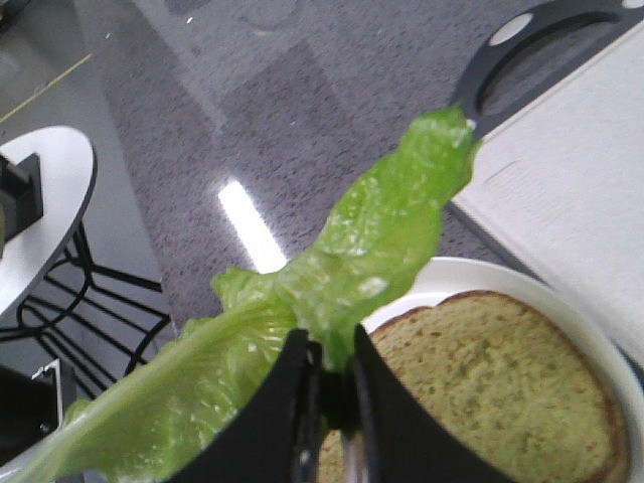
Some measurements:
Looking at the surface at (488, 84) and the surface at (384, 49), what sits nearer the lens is the surface at (488, 84).
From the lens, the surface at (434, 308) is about 10.0in away.
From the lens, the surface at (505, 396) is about 8.2in away.
